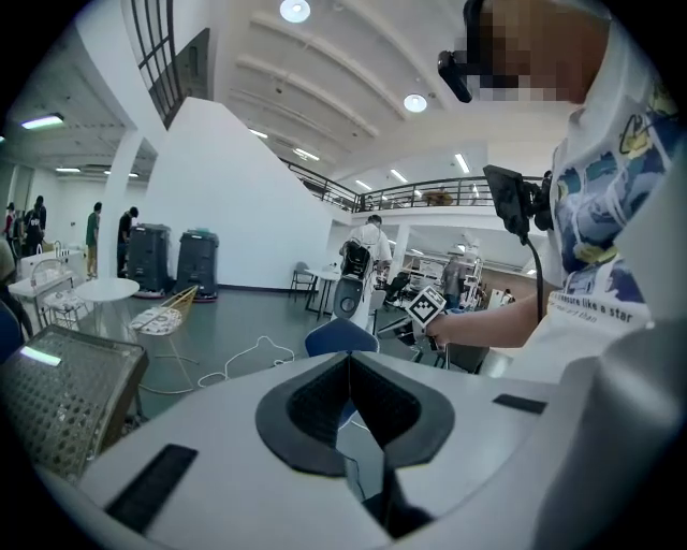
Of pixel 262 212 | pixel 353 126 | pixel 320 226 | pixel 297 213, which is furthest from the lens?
pixel 353 126

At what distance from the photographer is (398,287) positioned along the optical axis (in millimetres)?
3868

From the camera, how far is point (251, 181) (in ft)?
8.967

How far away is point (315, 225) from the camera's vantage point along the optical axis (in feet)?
12.715

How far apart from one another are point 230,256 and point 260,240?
0.695 metres

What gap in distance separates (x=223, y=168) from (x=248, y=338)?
3087 millimetres

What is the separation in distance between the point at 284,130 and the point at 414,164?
5.831 meters

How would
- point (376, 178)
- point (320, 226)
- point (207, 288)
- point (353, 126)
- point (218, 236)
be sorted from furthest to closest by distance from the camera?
point (376, 178) > point (353, 126) > point (320, 226) > point (218, 236) > point (207, 288)

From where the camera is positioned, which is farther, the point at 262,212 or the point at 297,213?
the point at 297,213

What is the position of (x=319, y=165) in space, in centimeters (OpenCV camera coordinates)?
(-140.4, -574.9, 767.4)

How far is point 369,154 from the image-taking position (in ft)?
19.516

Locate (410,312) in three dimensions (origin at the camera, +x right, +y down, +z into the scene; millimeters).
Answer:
(158, 93, 374)

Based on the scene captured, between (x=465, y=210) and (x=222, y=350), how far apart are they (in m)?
4.928

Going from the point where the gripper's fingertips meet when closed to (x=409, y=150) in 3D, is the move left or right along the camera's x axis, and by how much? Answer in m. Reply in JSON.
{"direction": "right", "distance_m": 2.232}

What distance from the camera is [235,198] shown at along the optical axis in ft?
8.648

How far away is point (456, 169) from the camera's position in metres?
5.167

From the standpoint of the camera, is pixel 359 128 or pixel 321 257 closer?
pixel 321 257

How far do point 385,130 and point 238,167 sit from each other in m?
5.695

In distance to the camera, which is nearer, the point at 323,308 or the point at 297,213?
the point at 323,308

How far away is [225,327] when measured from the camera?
1.725 m

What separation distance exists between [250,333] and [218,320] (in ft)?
1.750

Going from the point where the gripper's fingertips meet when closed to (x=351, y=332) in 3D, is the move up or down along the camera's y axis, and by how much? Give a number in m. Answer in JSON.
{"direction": "down", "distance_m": 0.227}

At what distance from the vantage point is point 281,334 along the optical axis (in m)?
1.950

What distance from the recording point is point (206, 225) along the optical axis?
95.53 inches

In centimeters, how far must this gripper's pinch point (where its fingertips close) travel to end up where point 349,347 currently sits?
66.8

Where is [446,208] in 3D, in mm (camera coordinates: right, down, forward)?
(2469, -1599, 3480)

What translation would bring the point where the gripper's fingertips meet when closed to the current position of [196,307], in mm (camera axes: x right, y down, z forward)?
(-2210, 452, 1776)
